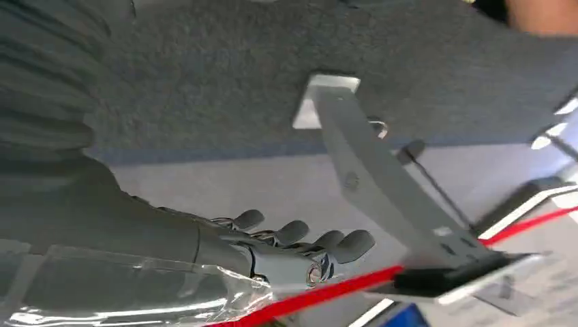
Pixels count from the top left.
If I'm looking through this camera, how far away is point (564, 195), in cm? 469.6 centimeters
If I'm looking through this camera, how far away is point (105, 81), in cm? 105.3 centimeters
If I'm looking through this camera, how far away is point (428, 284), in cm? 89.3 centimeters
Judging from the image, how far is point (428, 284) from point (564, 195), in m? 5.521 meters
